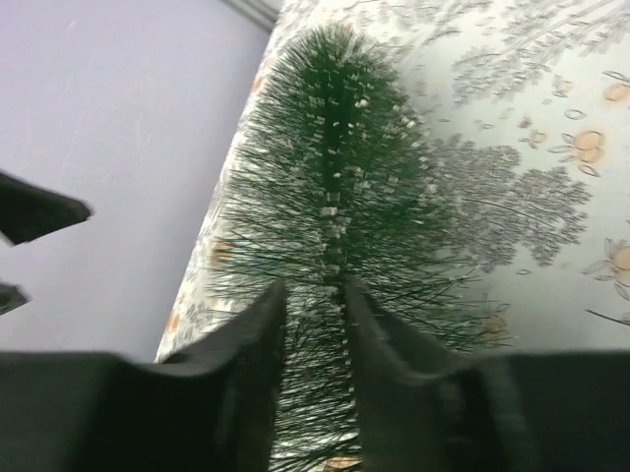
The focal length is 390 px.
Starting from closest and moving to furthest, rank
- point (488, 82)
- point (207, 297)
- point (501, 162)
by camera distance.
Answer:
point (501, 162), point (488, 82), point (207, 297)

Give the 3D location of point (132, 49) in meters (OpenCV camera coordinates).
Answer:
(-0.312, -0.319, 0.639)

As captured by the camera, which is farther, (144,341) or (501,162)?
(144,341)

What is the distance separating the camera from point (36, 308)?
596 millimetres

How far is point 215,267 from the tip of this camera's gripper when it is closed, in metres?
0.399

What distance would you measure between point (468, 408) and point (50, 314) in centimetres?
72.9

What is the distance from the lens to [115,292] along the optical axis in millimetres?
654

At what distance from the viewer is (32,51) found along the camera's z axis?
22.40 inches

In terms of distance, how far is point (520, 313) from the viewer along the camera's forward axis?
17.7cm

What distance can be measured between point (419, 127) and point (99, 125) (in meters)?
0.561

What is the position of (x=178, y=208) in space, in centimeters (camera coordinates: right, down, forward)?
(-25.4, -5.7, 69.8)

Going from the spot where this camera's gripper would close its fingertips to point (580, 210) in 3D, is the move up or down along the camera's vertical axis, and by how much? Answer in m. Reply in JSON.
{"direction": "up", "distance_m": 0.032}

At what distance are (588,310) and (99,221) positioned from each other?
674 millimetres

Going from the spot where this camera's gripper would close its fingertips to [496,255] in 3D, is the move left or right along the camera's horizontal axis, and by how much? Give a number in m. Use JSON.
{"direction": "right", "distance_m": 0.092}

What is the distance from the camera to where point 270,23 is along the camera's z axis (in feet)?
2.453

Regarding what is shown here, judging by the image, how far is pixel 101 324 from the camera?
0.646 meters

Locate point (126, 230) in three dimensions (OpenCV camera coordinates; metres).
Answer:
(-0.329, -0.016, 0.655)

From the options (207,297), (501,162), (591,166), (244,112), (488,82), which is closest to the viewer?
(591,166)

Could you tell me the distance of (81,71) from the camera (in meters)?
0.603

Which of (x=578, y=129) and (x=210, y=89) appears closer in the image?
(x=578, y=129)

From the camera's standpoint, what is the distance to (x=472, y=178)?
0.734 feet

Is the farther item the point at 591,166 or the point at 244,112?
the point at 244,112

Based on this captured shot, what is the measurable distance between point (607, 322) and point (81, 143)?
2.300 ft

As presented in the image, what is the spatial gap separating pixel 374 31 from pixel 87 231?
0.534 m

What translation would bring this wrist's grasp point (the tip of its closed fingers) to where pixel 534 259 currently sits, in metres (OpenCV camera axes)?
(0.103, -0.010, 0.031)

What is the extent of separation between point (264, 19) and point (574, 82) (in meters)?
0.693

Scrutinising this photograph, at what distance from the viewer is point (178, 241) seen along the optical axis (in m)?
0.702
